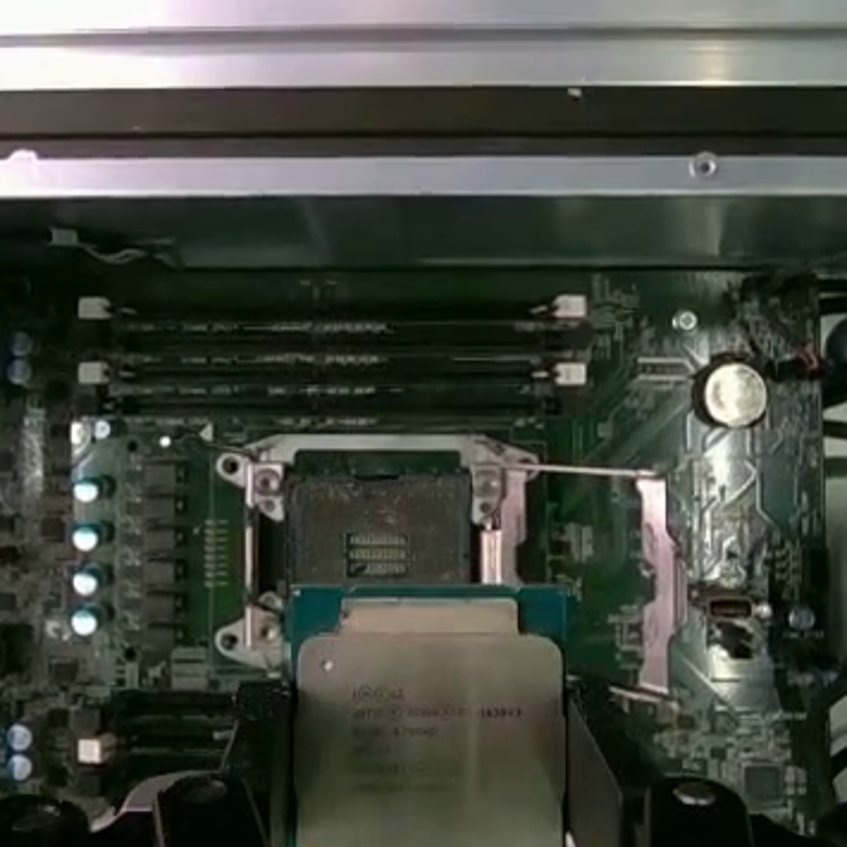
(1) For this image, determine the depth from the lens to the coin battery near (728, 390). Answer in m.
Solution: 0.298 m
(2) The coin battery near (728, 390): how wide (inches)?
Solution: 0.9 in
